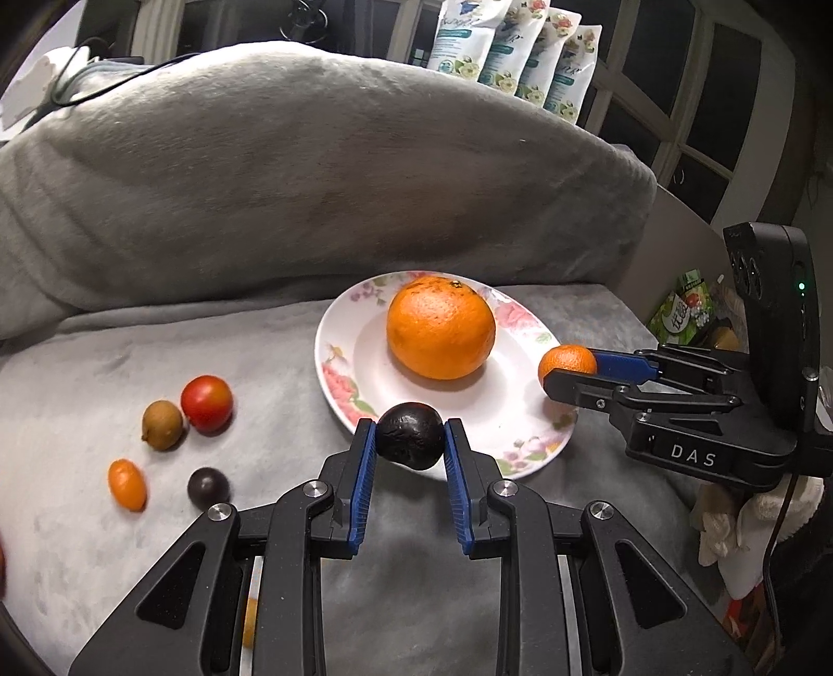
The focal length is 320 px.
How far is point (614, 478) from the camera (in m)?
0.184
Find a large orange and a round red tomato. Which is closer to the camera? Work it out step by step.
Large orange: at (440, 327), depth ≈ 18.2 cm
Round red tomato: at (206, 404), depth ≈ 14.8 cm
Depths: 14.8 < 18.2
Closer: round red tomato
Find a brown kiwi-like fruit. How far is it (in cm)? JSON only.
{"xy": [161, 425], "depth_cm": 13.2}
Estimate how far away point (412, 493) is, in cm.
16.2
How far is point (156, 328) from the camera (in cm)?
19.6
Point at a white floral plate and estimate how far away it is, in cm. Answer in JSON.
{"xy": [332, 375], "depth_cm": 17.5}
